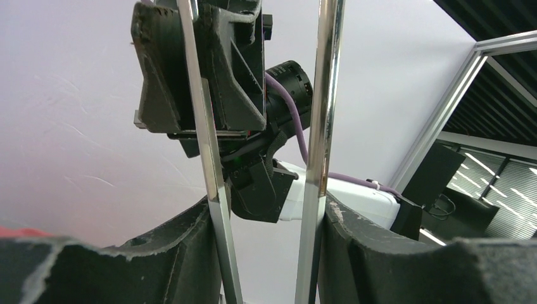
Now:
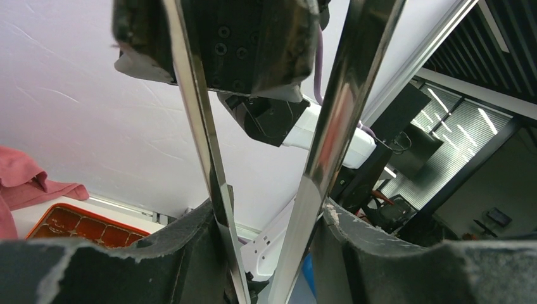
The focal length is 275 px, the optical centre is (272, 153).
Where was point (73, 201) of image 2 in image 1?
hidden
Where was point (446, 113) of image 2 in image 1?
[493, 176]
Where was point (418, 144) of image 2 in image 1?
[468, 211]
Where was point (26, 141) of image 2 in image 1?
[65, 227]
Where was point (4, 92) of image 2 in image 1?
[54, 182]
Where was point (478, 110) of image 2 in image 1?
[530, 170]
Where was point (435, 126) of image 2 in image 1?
[485, 191]
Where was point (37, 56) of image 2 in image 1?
[84, 148]
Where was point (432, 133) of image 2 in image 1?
[483, 199]
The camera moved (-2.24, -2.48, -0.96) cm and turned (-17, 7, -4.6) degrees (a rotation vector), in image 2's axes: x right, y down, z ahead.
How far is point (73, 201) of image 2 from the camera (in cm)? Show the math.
In image 1: hidden, so can't triangulate
Depth ≈ 55.7 cm
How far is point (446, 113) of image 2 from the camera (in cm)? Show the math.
In image 1: (493, 176)
Lens distortion: small
Without the rotation = (493, 176) rotated by (17, -7, 4.6) degrees = (445, 110)
Shift in y = 110 - 113 = -3 px, too small to triangulate
Depth ≈ 405.9 cm
